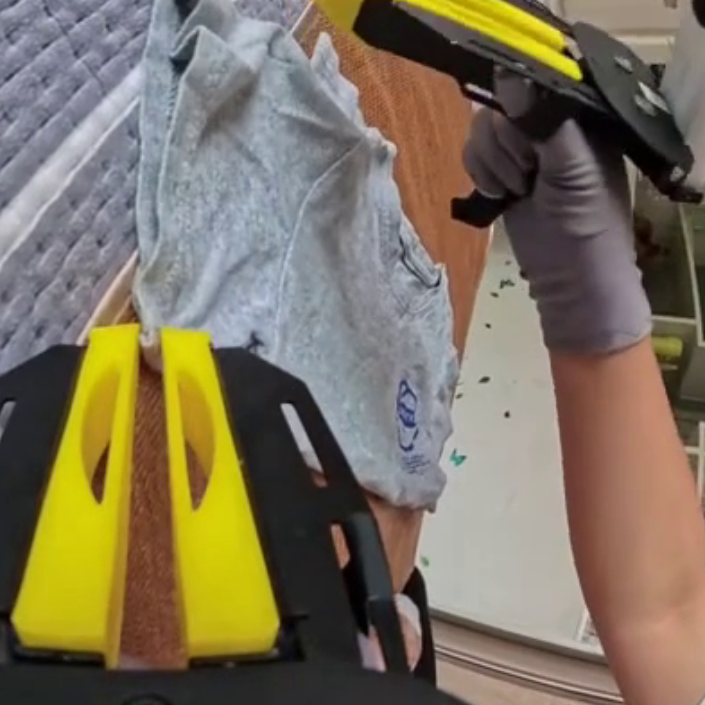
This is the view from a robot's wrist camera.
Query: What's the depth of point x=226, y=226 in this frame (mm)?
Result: About 411 millimeters
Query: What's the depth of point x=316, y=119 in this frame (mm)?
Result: About 513 millimeters
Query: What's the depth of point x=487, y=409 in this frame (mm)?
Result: About 3458 millimeters
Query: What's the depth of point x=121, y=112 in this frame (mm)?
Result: About 288 millimeters
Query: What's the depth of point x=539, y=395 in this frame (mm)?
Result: About 3402 millimeters
